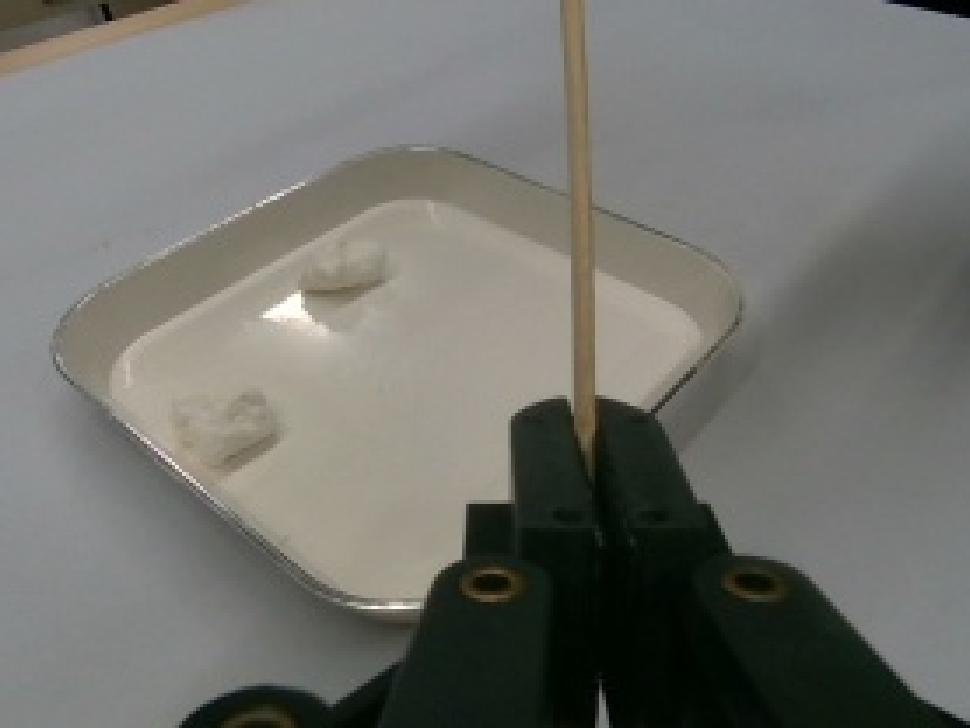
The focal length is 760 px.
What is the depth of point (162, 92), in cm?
35.5
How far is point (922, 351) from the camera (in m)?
0.224
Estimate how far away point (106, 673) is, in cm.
15.5
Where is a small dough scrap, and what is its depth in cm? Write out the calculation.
Location: (225, 425)
Edge pixels: (177, 435), (275, 424)
Apparent span = √((275 - 177)² + (435 - 424)²) = 99 px
Physical span ≈ 2.4 cm
Distance from the camera = focal length · physical span / apparent span = 760 · 2.4 / 99 = 18.4 cm
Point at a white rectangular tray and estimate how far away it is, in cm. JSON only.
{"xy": [393, 369], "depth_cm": 21.6}
